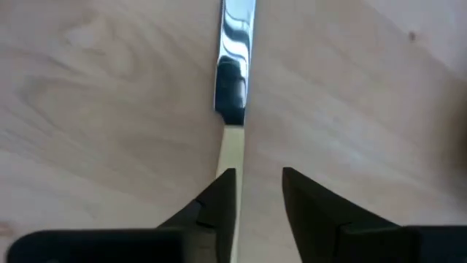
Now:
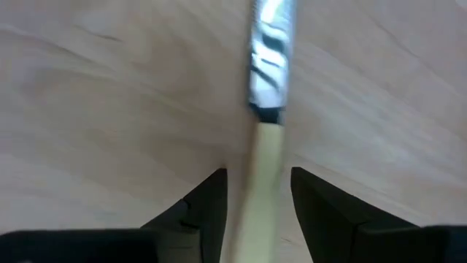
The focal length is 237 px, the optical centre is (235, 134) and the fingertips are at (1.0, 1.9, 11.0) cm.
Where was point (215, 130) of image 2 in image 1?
[187, 132]
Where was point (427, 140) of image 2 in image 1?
[376, 142]
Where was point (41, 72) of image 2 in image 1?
[36, 81]
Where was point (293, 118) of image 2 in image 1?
[254, 121]
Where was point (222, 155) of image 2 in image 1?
[194, 154]
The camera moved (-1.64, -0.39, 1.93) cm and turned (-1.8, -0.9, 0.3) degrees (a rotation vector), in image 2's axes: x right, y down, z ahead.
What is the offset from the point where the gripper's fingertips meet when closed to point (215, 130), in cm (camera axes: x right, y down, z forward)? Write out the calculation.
Same point in image 1: (187, 132)
Lens distortion: small
Corrected for the turn = (187, 132) rotated by (1.8, 0.9, -0.3) degrees = (191, 125)
Disparity in x = 191 − 215 = -24 px
Pixels from centre = 191 − 235 = -44 px
Depth = (focal length × move right − pixels from centre × move ahead) ÷ disparity = (237 × (-1.64) − (-44) × 1.93) ÷ (-24) = (-388.68 − (-84.92)) ÷ (-24) = -303.76 ÷ (-24) = 12.7 cm
Right of the camera = (x − centre x) × depth ÷ focal length = (215 − 235) × 12.7 ÷ 237 = -1.1 cm
Down from the camera = (y − centre y) × depth ÷ focal length = (130 − 134) × 12.7 ÷ 237 = -0.2 cm
Offset = (right, down, depth) − fingertips = (-1.1, -0.2, 12.7) − (1.0, 1.9, 11.0) = (-2.1, -2.1, 1.7) cm
Would the fingertips close on that exact spot? no
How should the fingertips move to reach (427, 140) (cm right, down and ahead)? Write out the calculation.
Same point in image 1: (376, 142)
Lens distortion: small
Corrected for the turn = (376, 142) rotated by (1.8, 0.9, -0.3) degrees = (381, 134)
Disparity in x = 381 − 427 = -46 px
Pixels from centre = 381 − 235 = 146 px
Depth = (focal length × move right − pixels from centre × move ahead) ÷ disparity = (237 × (-1.64) − 146 × 1.93) ÷ (-46) = (-388.68 − 281.78) ÷ (-46) = -670.46 ÷ (-46) = 14.6 cm
Right of the camera ≈ 12.0 cm
Down from the camera ≈ 0.4 cm
Offset = (right, down, depth) − fingertips = (12.0, 0.4, 14.6) − (1.0, 1.9, 11.0) = (11.0, -1.5, 3.6) cm
Would the fingertips close on that exact spot? no
